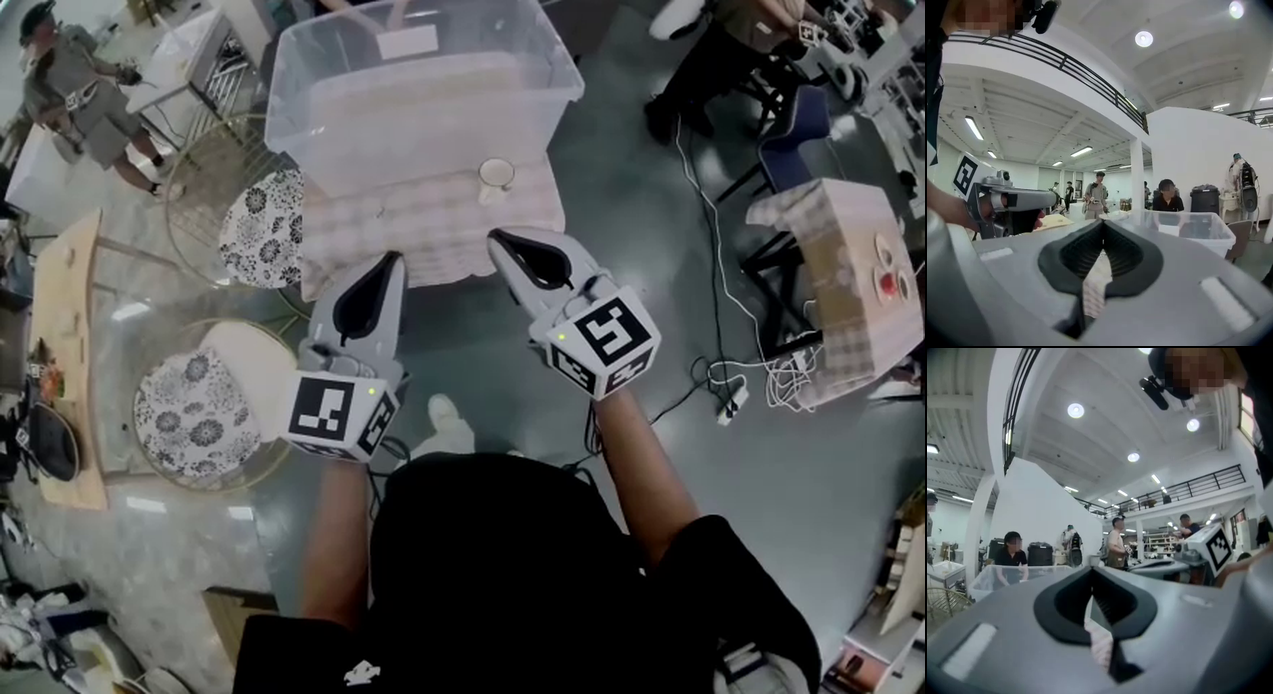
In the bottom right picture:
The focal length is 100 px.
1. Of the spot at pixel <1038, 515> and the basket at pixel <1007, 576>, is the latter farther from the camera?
nope
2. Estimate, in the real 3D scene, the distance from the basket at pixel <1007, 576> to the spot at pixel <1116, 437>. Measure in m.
I'd say 6.27 m.
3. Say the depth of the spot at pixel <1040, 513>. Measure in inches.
That's 110 in.
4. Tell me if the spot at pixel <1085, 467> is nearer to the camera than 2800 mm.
nope
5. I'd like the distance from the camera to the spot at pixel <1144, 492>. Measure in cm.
That's 844 cm.
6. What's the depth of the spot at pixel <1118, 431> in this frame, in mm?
It's roughly 3967 mm from the lens.
